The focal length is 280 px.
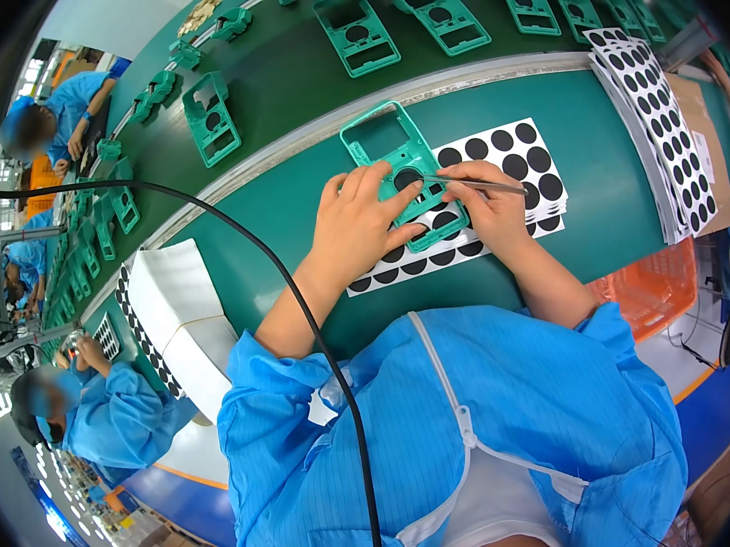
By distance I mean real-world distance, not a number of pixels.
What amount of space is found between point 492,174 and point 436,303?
182 millimetres

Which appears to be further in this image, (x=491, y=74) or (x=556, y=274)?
(x=491, y=74)

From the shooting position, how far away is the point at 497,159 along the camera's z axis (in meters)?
0.298

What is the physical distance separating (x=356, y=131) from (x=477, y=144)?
15.7 cm

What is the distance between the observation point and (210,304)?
41.0 centimetres

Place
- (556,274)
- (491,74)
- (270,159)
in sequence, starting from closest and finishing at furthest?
(556,274) → (491,74) → (270,159)

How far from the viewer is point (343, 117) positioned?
1.143 feet

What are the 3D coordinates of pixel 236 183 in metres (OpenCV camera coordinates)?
(-0.207, -0.147, 0.406)

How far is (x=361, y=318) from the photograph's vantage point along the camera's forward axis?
375 millimetres

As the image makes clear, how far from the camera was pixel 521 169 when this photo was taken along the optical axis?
292 mm

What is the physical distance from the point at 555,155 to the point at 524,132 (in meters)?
0.049

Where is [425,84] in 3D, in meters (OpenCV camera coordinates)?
(0.081, -0.259, 0.315)

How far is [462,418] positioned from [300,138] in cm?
39.2

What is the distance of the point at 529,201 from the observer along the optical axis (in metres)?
0.295

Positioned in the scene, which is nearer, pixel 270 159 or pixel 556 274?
pixel 556 274

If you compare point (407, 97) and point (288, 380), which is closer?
point (288, 380)

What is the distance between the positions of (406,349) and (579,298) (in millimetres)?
211

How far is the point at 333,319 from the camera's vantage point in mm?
386

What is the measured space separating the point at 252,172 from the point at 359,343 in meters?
0.307

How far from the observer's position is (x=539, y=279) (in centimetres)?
26.3

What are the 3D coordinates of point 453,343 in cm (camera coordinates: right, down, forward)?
(7.3, 5.7, 21.7)

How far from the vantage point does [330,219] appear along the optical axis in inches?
11.41

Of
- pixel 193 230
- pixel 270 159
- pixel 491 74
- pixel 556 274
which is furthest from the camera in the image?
pixel 193 230
